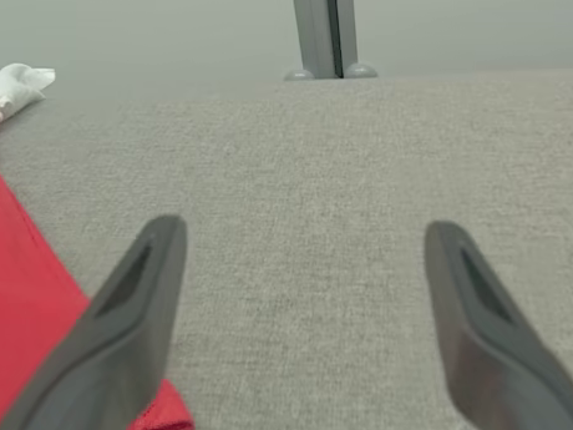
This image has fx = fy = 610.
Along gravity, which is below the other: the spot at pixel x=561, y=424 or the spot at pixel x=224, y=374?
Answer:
the spot at pixel x=224, y=374
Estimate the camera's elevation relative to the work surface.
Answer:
16.0 cm
